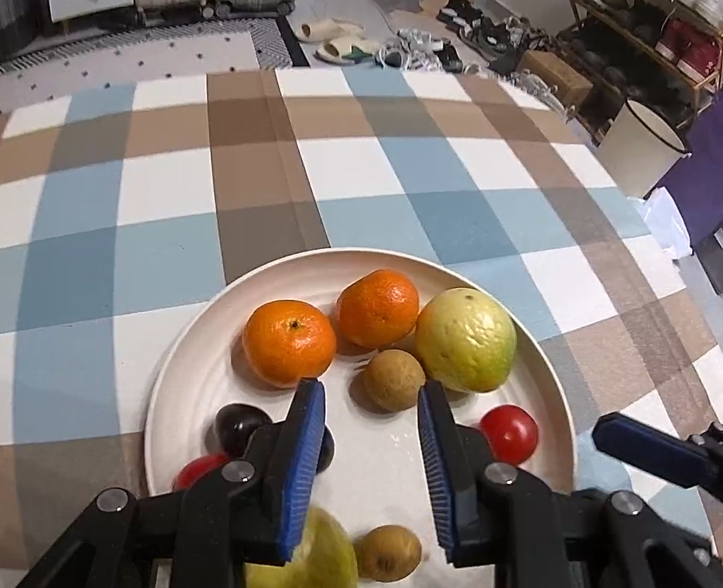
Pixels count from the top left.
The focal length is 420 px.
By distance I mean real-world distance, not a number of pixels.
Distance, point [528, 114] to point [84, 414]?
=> 46.9cm.
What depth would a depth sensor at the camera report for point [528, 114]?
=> 40.5cm.
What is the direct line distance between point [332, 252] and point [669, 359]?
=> 27.0cm.
